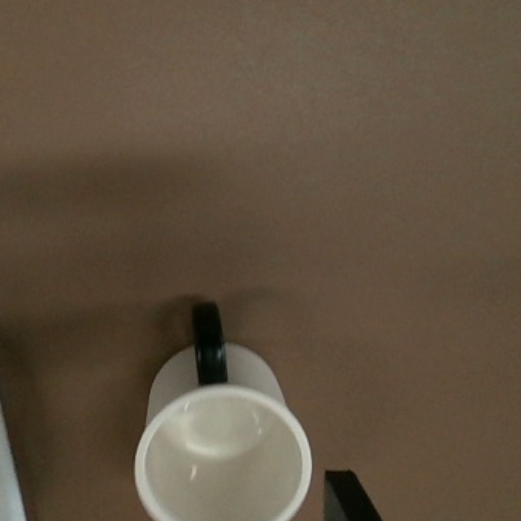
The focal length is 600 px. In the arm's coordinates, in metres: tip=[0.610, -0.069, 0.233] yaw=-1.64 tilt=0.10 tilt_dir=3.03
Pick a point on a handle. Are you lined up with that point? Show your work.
Handle: pixel (206, 325)
Where the gripper would land: (169, 284)
Error right in the image ≈ 0.022 m
Error up in the image ≈ -0.017 m
Image right, in the arm's axes = (cos(yaw), sin(yaw)) = (cos(-1.64), sin(-1.64)) = (-0.069, -0.998)
Image up, in the arm's axes = (-sin(yaw), cos(yaw)) = (0.998, -0.069)
Move = error right × image right + error up × image up = 0.022 × (-0.069, -0.998) + (-0.017) × (0.998, -0.069) = (-0.018, -0.021) m
New position = tip + move = (0.610, -0.069) + (-0.018, -0.021) = (0.592, -0.090) m
Length of the move = √((-0.018)² + (-0.021)²) = 0.028 m
Lined up (within 0.02 m)? 0.028 ≥ 0.02, so no
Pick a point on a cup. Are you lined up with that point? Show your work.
Cup: pixel (223, 452)
Where the gripper would land: (169, 284)
Error right in the image ≈ 0.034 m
Error up in the image ≈ -0.115 m
Image right, in the arm's axes = (cos(yaw), sin(yaw)) = (cos(-1.64), sin(-1.64)) = (-0.069, -0.998)
Image up, in the arm's axes = (-sin(yaw), cos(yaw)) = (0.998, -0.069)
Move = error right × image right + error up × image up = 0.034 × (-0.069, -0.998) + (-0.115) × (0.998, -0.069) = (-0.117, -0.026) m
New position = tip + move = (0.610, -0.069) + (-0.117, -0.026) = (0.493, -0.095) m
Length of the move = √((-0.117)² + (-0.026)²) = 0.120 m
Lined up (within 0.02 m)? 0.120 ≥ 0.02, so no
